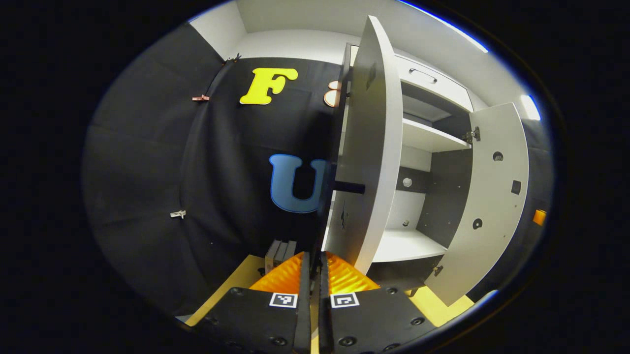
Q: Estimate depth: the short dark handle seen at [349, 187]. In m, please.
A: It's 0.093m away.
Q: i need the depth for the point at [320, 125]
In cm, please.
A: About 17.7cm.
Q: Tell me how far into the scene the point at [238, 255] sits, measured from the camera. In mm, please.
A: Maybe 191mm.
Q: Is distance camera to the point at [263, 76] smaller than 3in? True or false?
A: False.
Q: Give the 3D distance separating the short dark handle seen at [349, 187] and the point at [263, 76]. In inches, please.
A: It comes to 8.1in.
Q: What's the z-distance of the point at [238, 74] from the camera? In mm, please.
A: 164mm or so.
